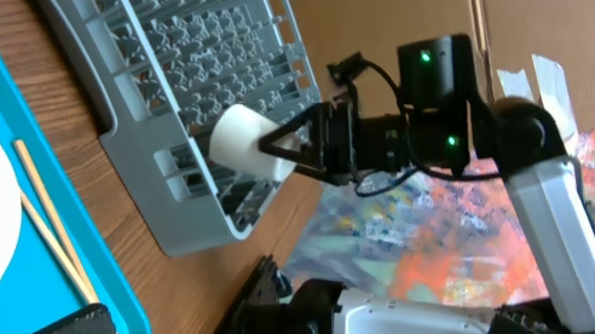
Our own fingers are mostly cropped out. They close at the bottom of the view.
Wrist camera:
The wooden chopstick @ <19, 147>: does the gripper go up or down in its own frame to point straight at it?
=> Shift down.
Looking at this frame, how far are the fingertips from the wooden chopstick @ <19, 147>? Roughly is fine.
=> About 14 in straight-line.
